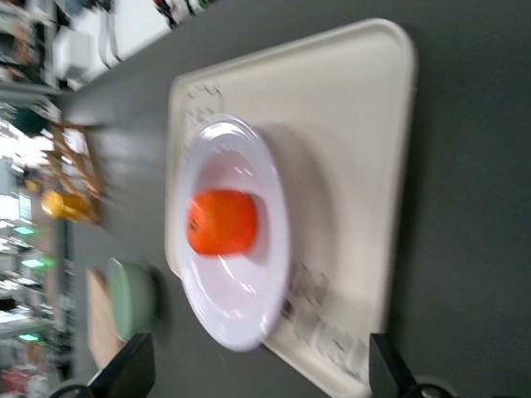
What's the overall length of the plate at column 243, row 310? 229 millimeters.
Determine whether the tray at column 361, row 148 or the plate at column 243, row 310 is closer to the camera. The tray.
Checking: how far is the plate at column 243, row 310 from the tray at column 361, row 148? 196 millimeters.
